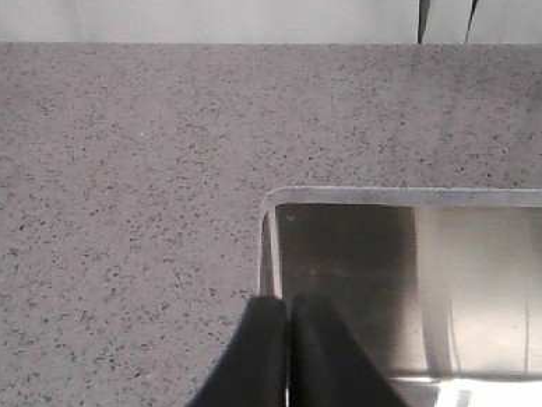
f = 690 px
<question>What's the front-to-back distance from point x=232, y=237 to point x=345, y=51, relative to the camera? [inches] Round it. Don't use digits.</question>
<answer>five inches</answer>
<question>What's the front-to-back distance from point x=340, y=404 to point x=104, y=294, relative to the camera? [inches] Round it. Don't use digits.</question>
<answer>eleven inches</answer>
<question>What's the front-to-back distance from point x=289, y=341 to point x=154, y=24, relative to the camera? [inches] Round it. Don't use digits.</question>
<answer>seventeen inches</answer>
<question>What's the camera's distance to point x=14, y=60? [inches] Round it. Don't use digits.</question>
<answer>twenty-one inches</answer>
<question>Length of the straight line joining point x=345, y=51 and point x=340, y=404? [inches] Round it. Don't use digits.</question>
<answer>nineteen inches</answer>
